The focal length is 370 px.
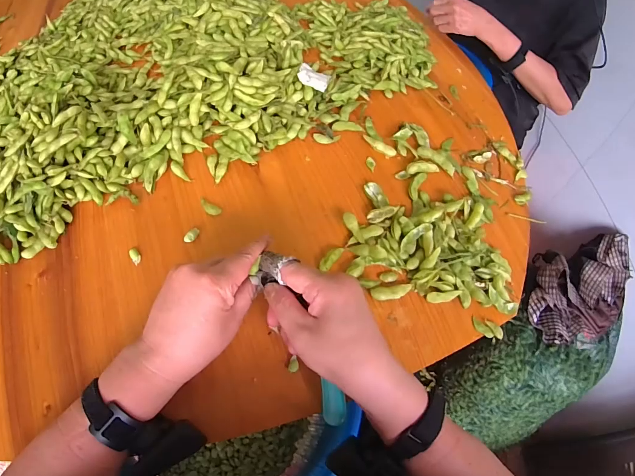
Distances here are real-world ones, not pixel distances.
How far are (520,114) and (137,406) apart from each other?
960 millimetres

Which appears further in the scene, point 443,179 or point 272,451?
point 272,451

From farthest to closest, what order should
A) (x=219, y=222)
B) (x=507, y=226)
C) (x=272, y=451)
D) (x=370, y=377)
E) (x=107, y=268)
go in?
(x=272, y=451)
(x=507, y=226)
(x=219, y=222)
(x=107, y=268)
(x=370, y=377)

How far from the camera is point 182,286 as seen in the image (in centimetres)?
26.2

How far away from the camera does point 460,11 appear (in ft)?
1.923

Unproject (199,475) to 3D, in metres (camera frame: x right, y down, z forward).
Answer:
(-0.162, 0.377, 0.474)

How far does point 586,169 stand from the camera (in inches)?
32.20

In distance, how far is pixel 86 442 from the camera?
0.693ft

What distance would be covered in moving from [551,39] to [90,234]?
2.948 ft

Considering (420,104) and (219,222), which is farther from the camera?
(420,104)

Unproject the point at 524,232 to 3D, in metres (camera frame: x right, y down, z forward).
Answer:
(0.302, 0.001, 0.479)

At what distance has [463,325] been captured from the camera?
1.296 ft

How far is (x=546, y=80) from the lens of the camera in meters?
0.626

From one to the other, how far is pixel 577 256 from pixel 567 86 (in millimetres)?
475

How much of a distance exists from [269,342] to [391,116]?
358 mm

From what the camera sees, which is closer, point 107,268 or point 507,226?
point 107,268

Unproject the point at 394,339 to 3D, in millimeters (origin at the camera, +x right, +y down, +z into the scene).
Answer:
(82, 105, 374)

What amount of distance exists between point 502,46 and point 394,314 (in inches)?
23.09

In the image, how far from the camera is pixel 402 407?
0.255 m

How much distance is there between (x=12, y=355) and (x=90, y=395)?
13.1 cm

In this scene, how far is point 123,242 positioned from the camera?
0.355 meters

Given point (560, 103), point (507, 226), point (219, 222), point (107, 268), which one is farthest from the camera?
point (560, 103)

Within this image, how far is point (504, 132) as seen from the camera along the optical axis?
57.4cm
